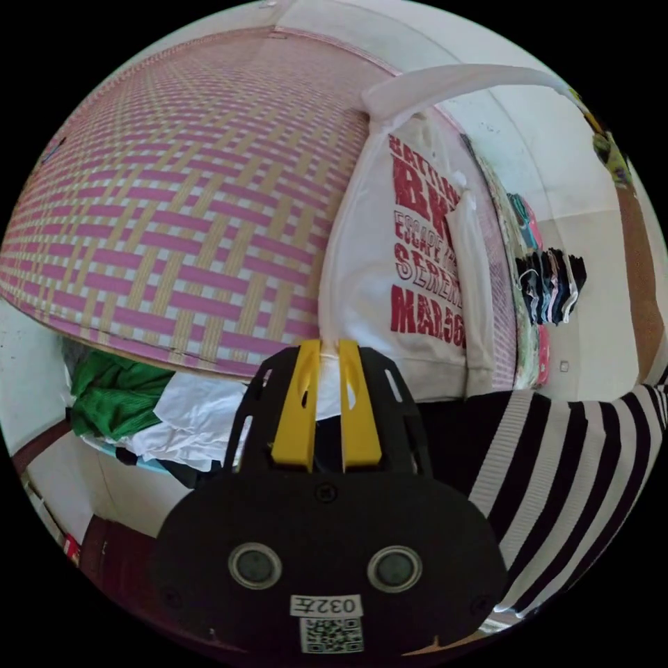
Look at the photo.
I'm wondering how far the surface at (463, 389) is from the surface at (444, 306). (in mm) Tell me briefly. Roughly 157 mm.
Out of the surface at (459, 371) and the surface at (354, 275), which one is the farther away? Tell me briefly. Looks like the surface at (459, 371).
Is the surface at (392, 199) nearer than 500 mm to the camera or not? Yep.
